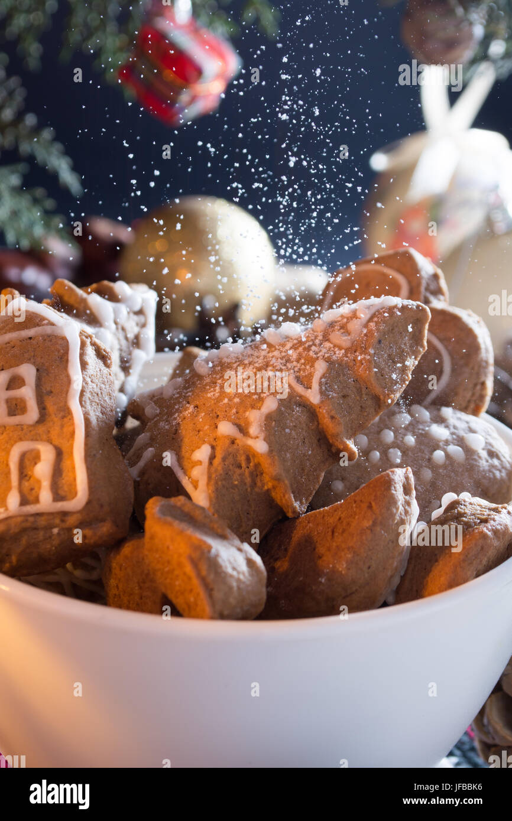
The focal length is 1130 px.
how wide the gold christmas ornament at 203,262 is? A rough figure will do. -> The width of the gold christmas ornament at 203,262 is 6 centimetres.
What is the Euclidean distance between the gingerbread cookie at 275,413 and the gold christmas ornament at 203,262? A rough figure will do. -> The gold christmas ornament at 203,262 lies at a distance from the gingerbread cookie at 275,413 of about 17 centimetres.
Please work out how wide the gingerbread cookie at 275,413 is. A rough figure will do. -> Edge to edge, the gingerbread cookie at 275,413 spans 4 centimetres.
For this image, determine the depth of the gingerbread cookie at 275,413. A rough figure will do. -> The gingerbread cookie at 275,413 appears at a camera distance of 28 centimetres.
